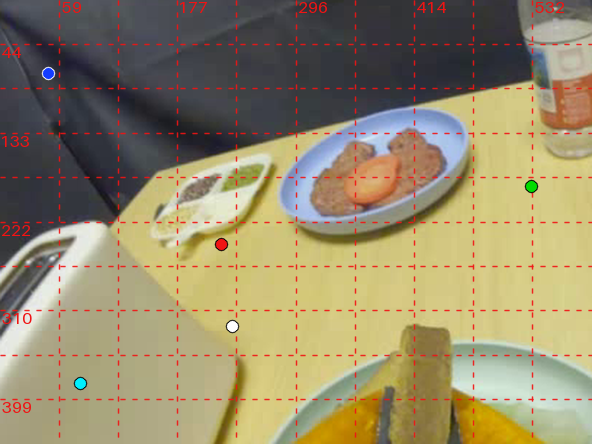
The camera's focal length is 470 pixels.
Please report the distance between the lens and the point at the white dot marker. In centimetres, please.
40 cm
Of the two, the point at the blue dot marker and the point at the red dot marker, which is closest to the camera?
the point at the red dot marker
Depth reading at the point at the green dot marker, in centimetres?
38 cm
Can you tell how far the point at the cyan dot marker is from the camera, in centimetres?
22 cm
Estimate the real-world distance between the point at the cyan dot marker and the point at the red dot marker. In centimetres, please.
33 cm
